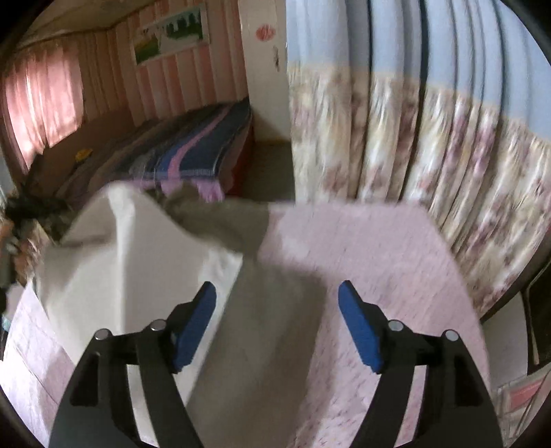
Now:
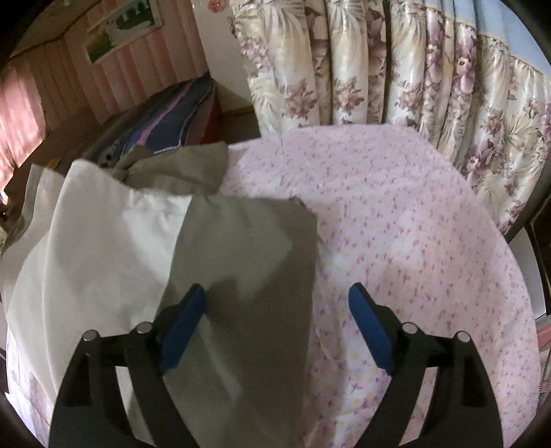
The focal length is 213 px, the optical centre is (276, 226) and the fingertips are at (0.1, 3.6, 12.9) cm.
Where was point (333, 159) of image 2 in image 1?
[351, 236]
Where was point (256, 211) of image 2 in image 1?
[288, 277]
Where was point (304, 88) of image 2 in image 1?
[339, 168]
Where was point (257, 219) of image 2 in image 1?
[289, 286]
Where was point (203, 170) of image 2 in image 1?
[247, 228]
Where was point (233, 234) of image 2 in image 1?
[272, 294]
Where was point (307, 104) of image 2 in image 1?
[339, 181]
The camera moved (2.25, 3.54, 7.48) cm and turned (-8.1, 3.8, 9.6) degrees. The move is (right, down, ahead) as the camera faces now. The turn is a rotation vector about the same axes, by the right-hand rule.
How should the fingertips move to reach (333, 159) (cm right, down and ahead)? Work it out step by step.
In image 1: (351, 236)
Lens distortion: too large to triangulate
Estimated depth ≈ 23.9 cm
Right of the camera ≈ 6.8 cm
Down from the camera ≈ -8.1 cm
From the fingertips = (right, down, depth) - fingertips = (6.8, -8.1, 23.9) - (0.1, 3.6, 12.9) = (6.7, -11.7, 11.0) cm
Would the fingertips close on that exact spot? no
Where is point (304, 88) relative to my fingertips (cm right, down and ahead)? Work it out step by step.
In image 1: (339, 168)
Lens distortion: too large to triangulate
Estimated depth ≈ 24.9 cm
Right of the camera ≈ 3.9 cm
Down from the camera ≈ -19.3 cm
From the fingertips = (right, down, depth) - fingertips = (3.9, -19.3, 24.9) - (0.1, 3.6, 12.9) = (3.8, -22.9, 12.0) cm
Would the fingertips close on that exact spot? no
